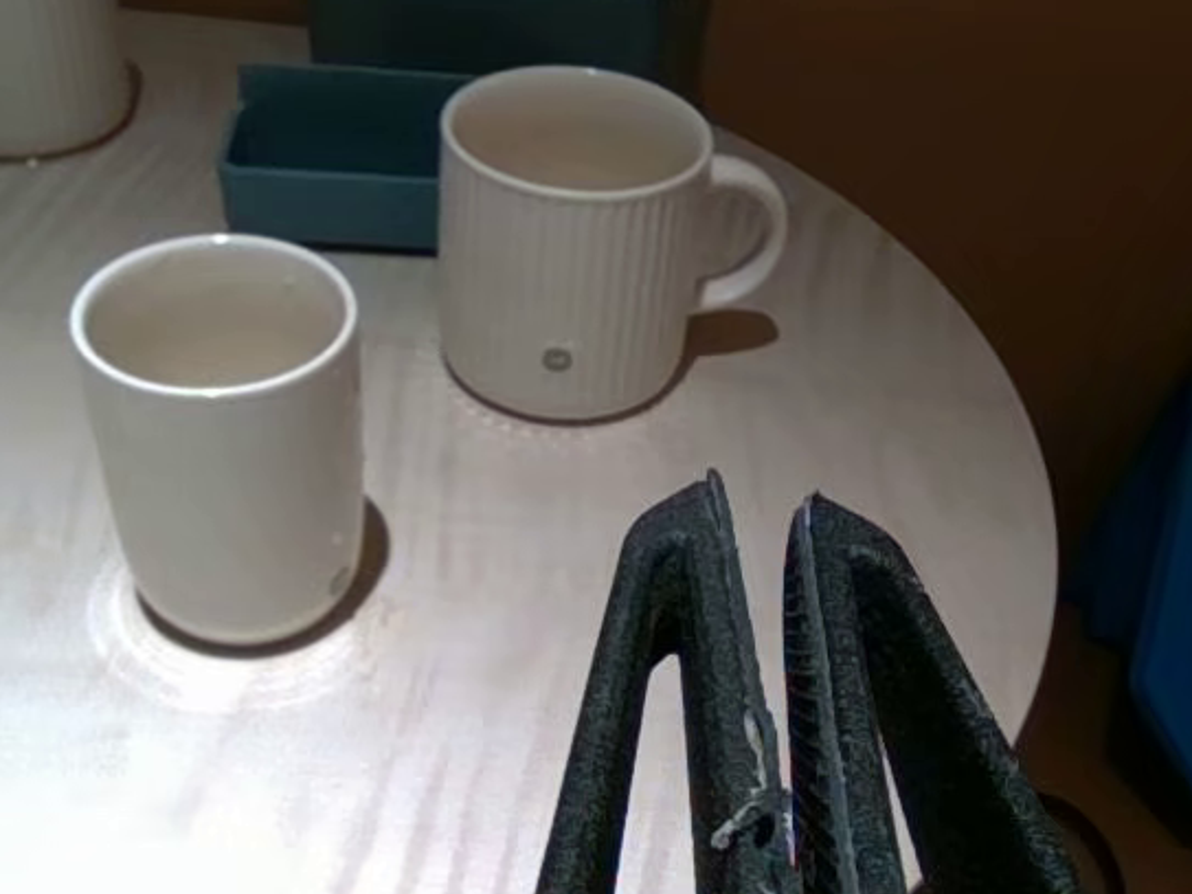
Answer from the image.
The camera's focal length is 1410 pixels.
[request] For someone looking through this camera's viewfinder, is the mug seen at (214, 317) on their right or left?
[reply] left
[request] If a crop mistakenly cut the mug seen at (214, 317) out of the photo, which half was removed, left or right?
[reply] left
